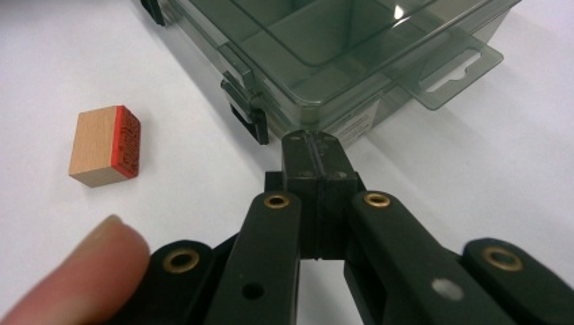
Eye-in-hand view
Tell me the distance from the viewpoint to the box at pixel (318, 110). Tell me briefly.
The depth is 3.8in.
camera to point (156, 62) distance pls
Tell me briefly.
Point (156, 62) sits about 7.0in away.
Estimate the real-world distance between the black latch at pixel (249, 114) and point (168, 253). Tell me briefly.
I'd say 2.8in.
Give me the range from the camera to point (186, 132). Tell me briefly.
It's 6.0in away.
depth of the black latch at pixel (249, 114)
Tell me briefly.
Close to 4.8in.
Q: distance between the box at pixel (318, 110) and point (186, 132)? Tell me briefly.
roughly 3.3in
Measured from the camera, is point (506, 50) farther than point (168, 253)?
Yes
